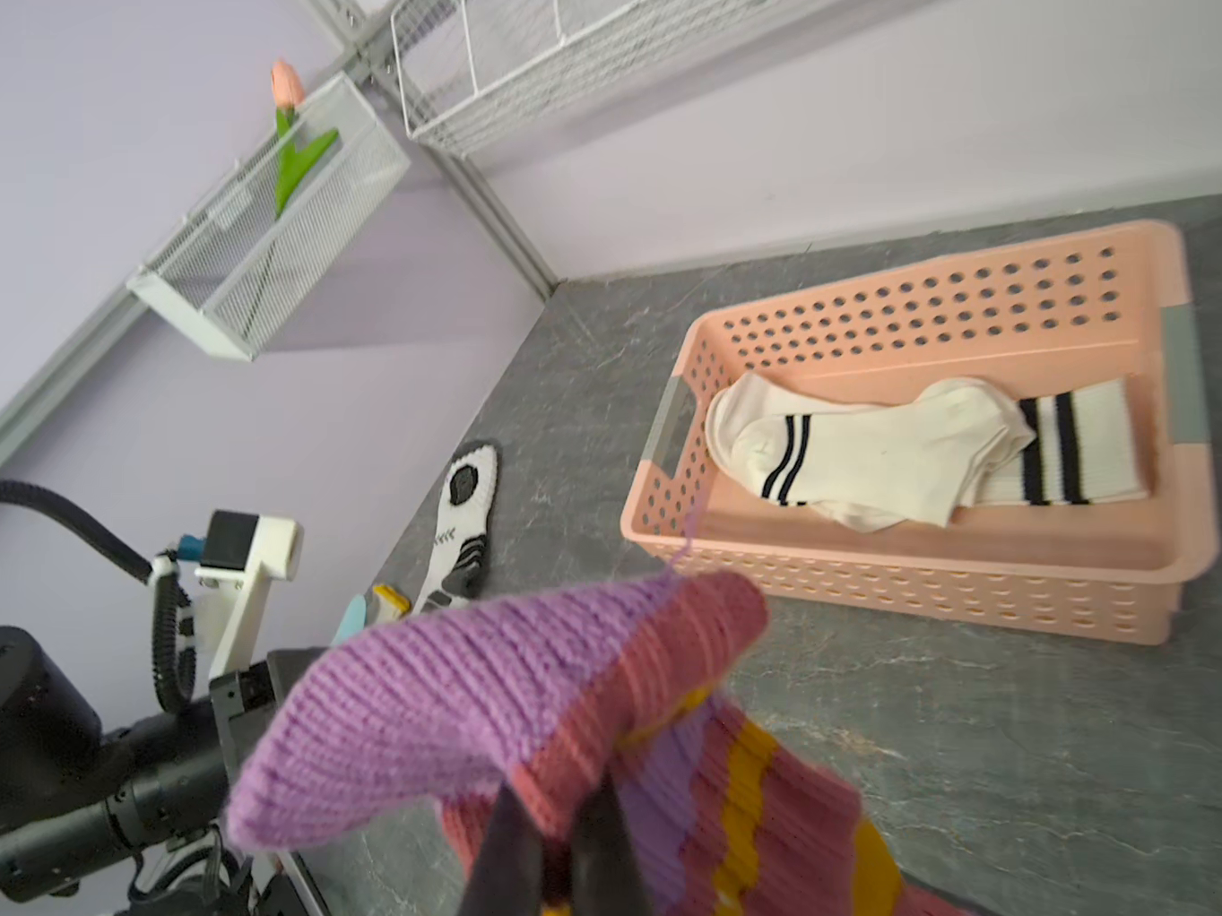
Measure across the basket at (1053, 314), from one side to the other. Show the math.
Actual span ≈ 21.7 cm
Edges: (890, 270), (931, 616)
Span in the image = √((931 - 890)² + (616 - 270)²) = 348 px
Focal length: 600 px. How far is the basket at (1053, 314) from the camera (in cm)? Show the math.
Depth = focal length × actual span / span in the image = 600 × 21.7 / 348 = 37.4 cm
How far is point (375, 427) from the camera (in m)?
0.787
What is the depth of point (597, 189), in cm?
74.7
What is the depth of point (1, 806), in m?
0.232
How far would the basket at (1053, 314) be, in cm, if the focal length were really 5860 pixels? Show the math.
Depth = focal length × actual span / span in the image = 5860 × 21.7 / 348 = 365.4 cm
